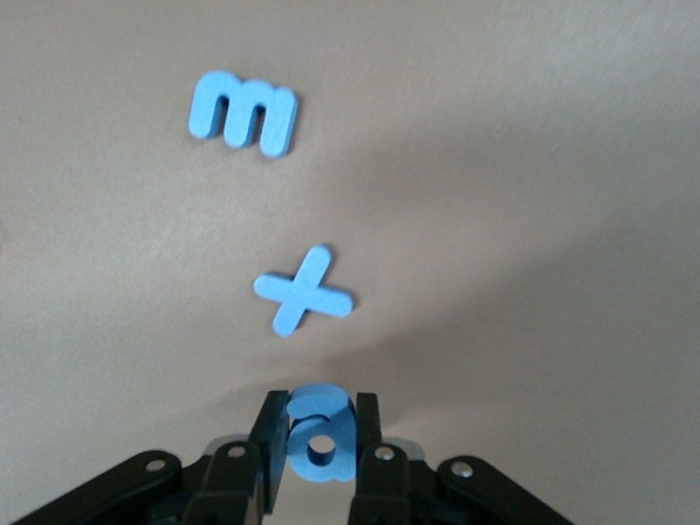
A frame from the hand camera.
[INFO] depth to point (151, 474): 10.9cm
[INFO] depth reading for point (596, 323): 17.6cm
[INFO] d(point (151, 474), point (274, 51)): 14.4cm
[INFO] point (518, 27)–point (508, 353) distance: 12.3cm
[INFO] range to point (428, 403): 18.5cm
[INFO] point (396, 110) z distance from camera: 16.8cm
[INFO] point (518, 27) depth: 16.1cm
[INFO] depth reading for point (274, 51): 16.7cm
